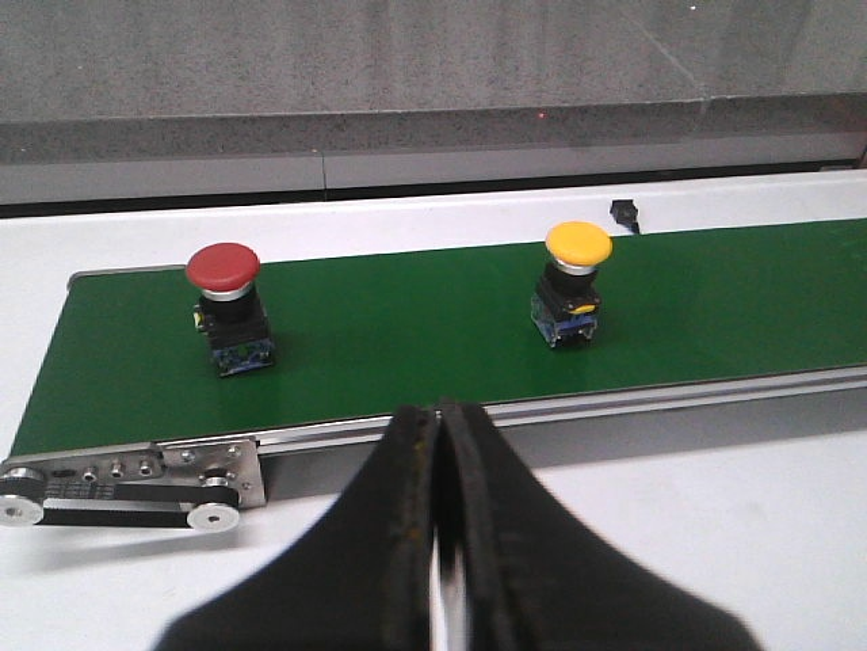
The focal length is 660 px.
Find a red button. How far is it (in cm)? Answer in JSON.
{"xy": [221, 267], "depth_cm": 35.1}
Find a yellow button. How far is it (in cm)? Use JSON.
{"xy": [576, 243], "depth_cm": 38.1}
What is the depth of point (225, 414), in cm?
37.8
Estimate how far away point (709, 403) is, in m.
0.416
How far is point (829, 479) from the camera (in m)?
0.436
